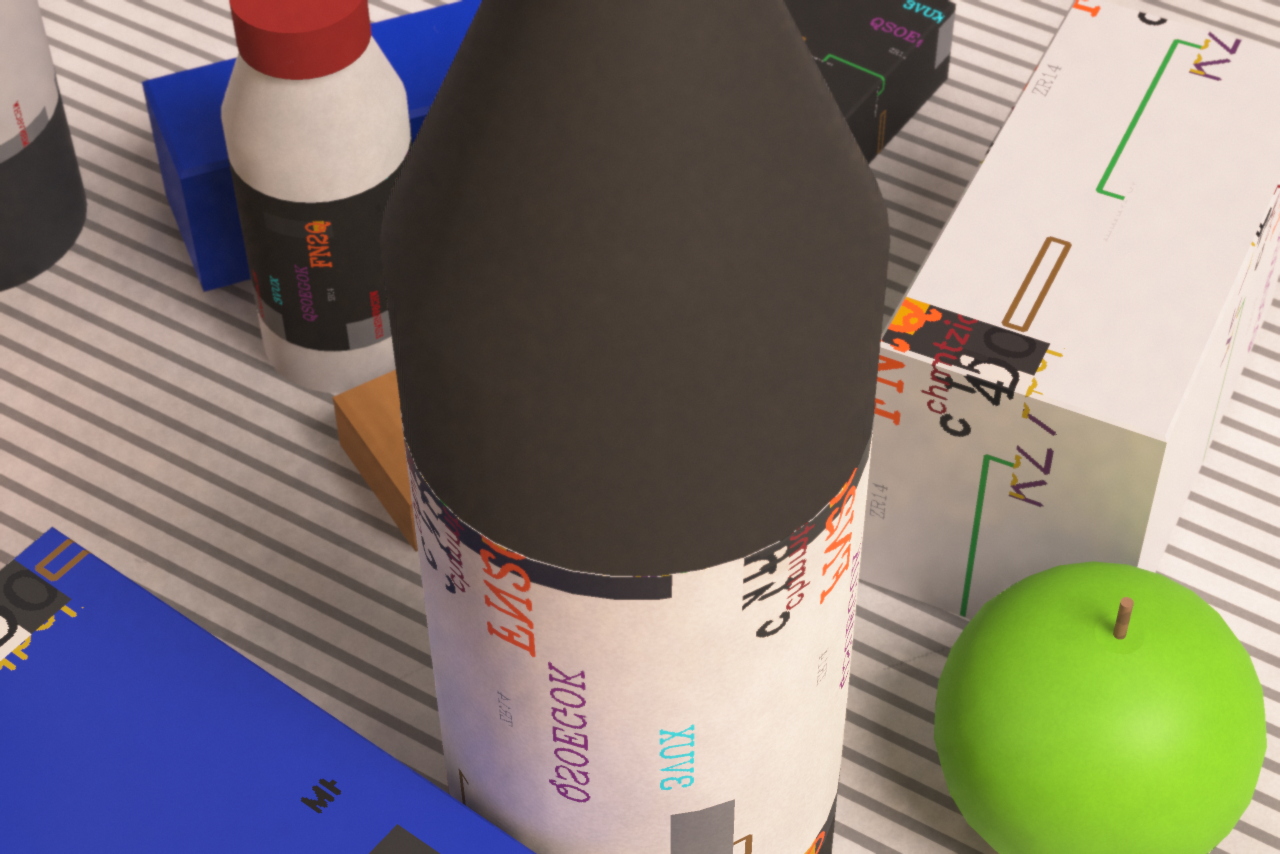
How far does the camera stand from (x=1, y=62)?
56.6 cm

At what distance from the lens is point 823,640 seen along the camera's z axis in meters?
0.392

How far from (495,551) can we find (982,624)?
0.478 feet

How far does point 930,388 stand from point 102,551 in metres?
0.199

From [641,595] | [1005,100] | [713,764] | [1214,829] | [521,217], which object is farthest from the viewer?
[1005,100]

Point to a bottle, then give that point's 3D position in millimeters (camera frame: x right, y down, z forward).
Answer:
(315, 183), at (-73, -55, 532)

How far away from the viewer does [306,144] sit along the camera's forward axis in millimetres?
526

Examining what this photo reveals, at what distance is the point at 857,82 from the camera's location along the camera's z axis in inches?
24.33

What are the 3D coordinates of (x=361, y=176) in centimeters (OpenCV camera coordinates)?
(-6.3, -5.7, 53.5)

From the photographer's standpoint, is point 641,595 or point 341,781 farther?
point 341,781

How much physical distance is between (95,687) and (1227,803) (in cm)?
21.7

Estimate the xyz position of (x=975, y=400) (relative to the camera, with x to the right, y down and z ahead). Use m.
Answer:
(0.069, -0.005, 0.484)

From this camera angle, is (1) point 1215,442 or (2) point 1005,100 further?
(2) point 1005,100

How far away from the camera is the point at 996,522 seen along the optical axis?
508 mm

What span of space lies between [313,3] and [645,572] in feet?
0.686

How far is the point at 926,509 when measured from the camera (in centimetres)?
51.5

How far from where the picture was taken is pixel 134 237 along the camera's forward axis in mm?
622

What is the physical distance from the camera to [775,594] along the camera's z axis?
369mm
